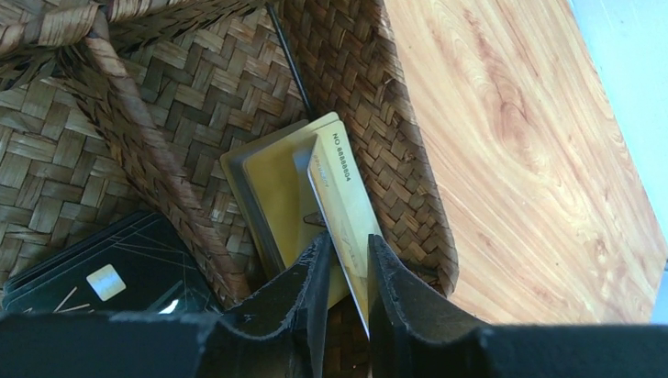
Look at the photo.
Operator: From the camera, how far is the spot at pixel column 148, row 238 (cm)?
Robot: 14.9 cm
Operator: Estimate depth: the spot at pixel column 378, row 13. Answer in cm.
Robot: 14.5 cm
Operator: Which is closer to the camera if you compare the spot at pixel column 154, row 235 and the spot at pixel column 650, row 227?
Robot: the spot at pixel column 154, row 235
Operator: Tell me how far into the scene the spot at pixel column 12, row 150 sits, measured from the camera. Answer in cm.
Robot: 14.7 cm
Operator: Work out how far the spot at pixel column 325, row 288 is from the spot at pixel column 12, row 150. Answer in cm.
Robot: 12.6 cm
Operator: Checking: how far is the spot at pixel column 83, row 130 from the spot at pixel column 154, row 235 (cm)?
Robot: 5.1 cm
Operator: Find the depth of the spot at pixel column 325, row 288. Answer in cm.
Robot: 10.9 cm
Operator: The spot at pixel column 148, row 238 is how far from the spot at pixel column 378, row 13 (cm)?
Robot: 11.9 cm
